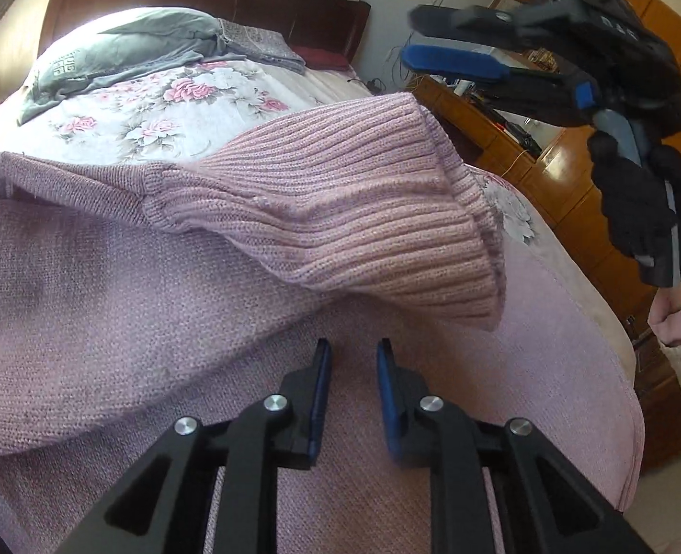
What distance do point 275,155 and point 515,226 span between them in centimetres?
43.0

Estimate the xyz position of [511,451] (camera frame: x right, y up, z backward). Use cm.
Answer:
(4.2, -4.4, -5.4)

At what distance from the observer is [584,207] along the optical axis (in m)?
1.26

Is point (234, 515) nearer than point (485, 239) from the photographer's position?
Yes

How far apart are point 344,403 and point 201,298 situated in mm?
71

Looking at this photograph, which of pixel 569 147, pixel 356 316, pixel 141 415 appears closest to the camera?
pixel 141 415

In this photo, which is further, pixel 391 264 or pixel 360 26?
pixel 360 26

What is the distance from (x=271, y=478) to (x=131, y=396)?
6.8 cm

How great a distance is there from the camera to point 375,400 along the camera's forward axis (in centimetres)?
11.5

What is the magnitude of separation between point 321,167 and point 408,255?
5.2 centimetres

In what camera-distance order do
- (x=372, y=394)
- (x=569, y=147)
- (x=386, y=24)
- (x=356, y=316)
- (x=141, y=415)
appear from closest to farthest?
(x=141, y=415) → (x=372, y=394) → (x=356, y=316) → (x=569, y=147) → (x=386, y=24)

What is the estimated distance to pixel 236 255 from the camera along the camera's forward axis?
120 mm

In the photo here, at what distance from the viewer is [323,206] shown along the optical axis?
4.36 inches

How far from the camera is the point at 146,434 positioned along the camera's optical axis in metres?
0.08

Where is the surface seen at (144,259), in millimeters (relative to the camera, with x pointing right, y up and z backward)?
(-87, 8, -109)

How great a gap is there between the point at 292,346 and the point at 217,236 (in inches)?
2.29

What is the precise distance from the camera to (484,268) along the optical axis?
9.8 cm

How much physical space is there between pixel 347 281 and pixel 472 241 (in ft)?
0.16

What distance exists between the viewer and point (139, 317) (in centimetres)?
9.8

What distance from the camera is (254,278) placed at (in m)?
0.12

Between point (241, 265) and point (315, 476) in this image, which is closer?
point (315, 476)

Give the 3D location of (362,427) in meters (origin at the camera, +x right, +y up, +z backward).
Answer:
(0.008, -0.060, -0.107)

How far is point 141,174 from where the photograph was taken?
10.1 cm
